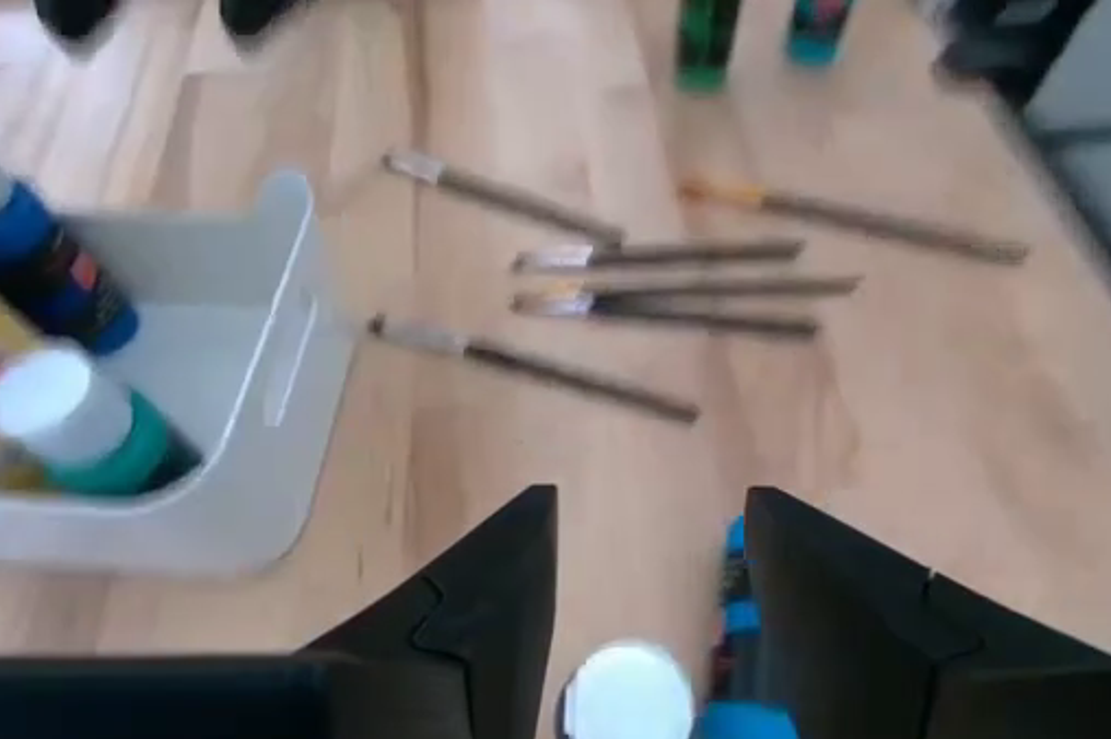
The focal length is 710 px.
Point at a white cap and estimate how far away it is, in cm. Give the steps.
Pixel: (57, 405)
Endpoints: (27, 447), (93, 368)
Size in the image = sqrt((93 - 27)^2 + (447 - 368)^2) = 103 px
Real size ≈ 2.6 cm
Depth = focal length * real size / size in the image = 710 * 2.6 / 103 = 17.9 cm
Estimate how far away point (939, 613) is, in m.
0.065
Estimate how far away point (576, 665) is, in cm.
24.6
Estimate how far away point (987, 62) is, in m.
0.418
